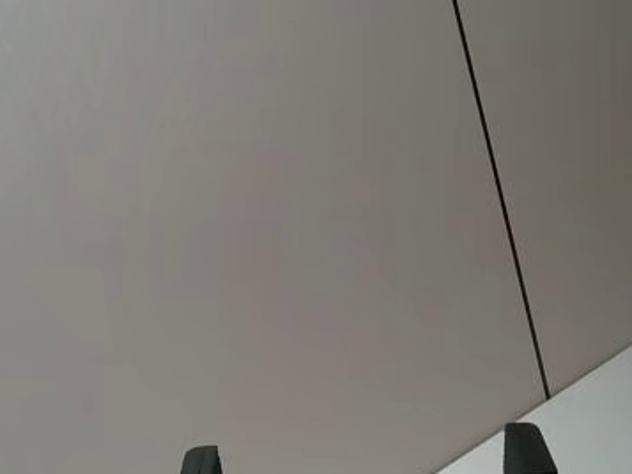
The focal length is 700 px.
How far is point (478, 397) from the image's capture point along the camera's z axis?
0.570 metres

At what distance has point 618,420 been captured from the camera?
55.2 centimetres

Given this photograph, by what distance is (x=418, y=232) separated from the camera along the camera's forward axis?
0.524 metres

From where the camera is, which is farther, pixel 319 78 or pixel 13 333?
pixel 319 78

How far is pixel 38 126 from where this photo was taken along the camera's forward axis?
1.312ft

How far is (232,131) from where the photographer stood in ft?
1.477

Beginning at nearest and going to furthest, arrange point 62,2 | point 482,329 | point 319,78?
point 62,2 < point 319,78 < point 482,329

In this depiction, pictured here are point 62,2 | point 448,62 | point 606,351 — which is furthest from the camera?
point 606,351

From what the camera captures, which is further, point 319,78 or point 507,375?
point 507,375

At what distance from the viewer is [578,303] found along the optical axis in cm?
60.6

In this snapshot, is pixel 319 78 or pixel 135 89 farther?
pixel 319 78

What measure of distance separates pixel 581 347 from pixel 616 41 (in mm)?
268

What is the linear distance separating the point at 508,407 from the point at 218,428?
256 mm

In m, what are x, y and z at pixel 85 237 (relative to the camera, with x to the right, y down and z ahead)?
(-0.137, 0.000, 0.420)

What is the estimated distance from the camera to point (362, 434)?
52.4 centimetres

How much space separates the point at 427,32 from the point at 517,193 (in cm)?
15.1

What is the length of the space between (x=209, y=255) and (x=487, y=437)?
291mm

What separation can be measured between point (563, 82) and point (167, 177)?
33.5cm

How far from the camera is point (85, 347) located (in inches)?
16.82

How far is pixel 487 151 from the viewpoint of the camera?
542mm

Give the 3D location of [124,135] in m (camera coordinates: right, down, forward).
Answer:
(-0.115, -0.061, 0.422)

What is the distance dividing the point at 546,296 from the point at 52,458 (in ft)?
1.311

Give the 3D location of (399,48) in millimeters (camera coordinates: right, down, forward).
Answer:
(60, -135, 495)
